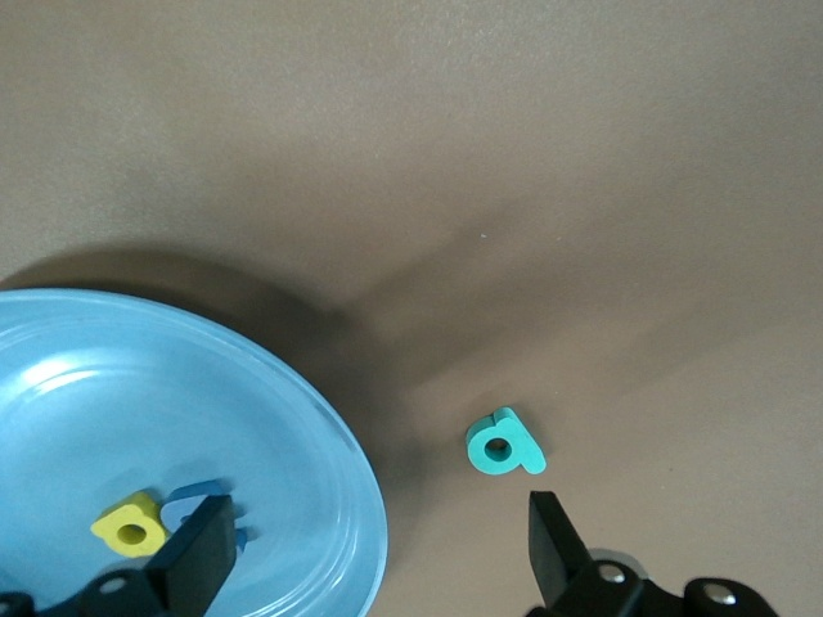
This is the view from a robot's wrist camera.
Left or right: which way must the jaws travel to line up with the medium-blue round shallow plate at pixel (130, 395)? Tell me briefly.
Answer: Easy: left.
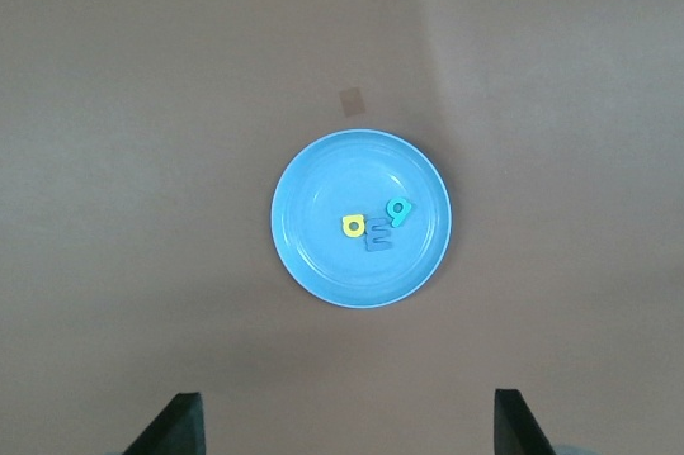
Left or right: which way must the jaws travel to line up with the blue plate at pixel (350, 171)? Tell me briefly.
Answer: Easy: left.
